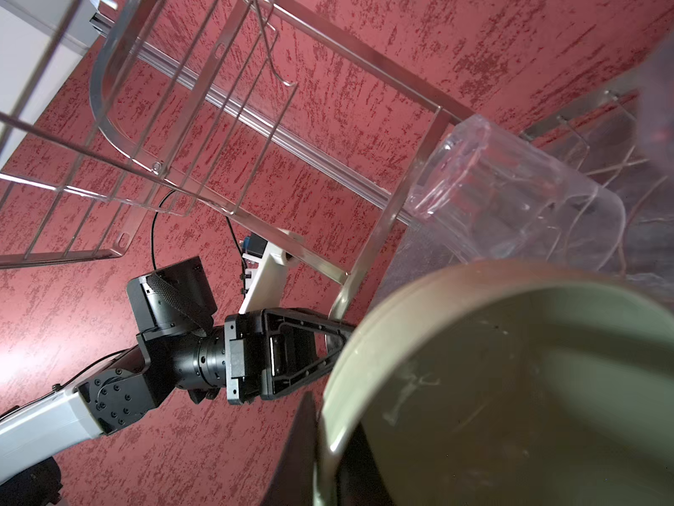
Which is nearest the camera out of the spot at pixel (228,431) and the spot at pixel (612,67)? The spot at pixel (612,67).
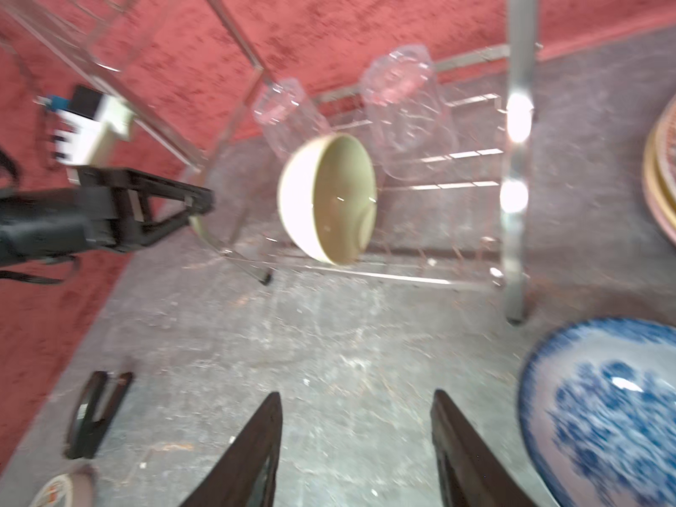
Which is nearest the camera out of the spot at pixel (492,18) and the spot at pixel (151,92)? The spot at pixel (492,18).
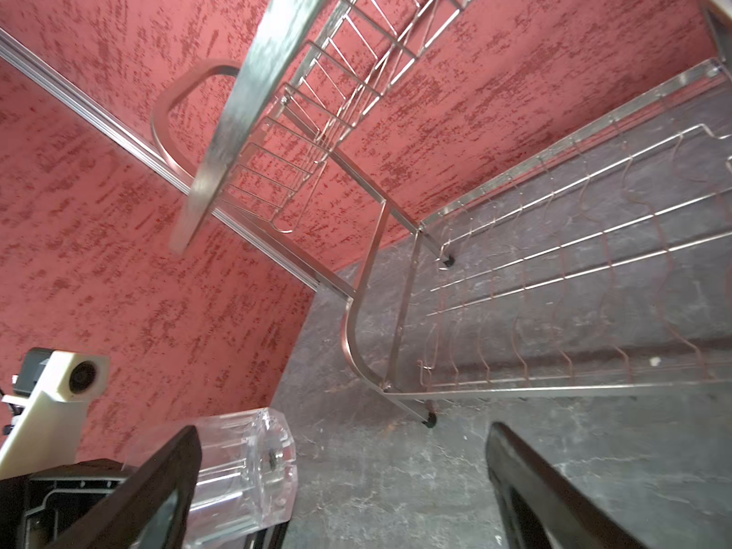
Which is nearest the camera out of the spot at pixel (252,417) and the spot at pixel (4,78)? The spot at pixel (252,417).
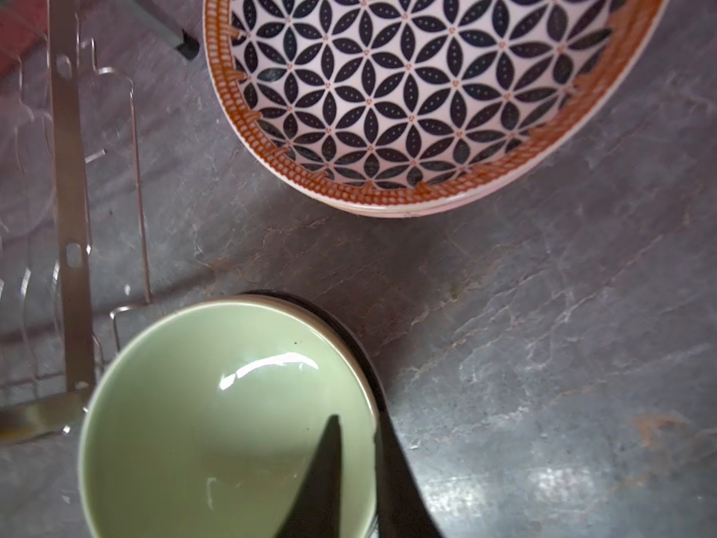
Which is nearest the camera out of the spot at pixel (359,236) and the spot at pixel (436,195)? The spot at pixel (436,195).
